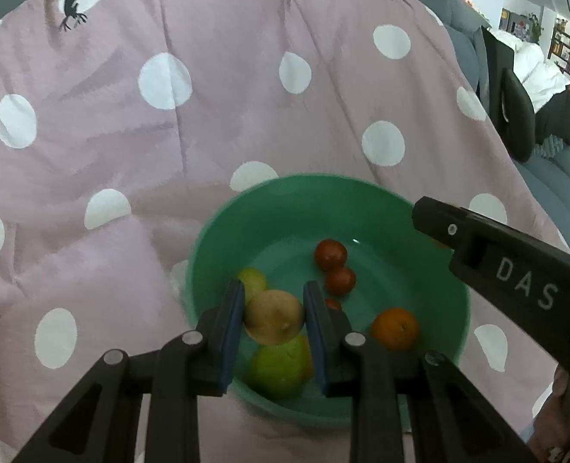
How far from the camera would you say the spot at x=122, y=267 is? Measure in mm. 237 mm or so.
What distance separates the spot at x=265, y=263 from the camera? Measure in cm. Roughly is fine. The depth is 25 cm.
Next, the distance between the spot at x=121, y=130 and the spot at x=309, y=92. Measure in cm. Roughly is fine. The distance is about 28 cm.
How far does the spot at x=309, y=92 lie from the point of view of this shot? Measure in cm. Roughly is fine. Around 37 cm.
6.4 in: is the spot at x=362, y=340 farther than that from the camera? no
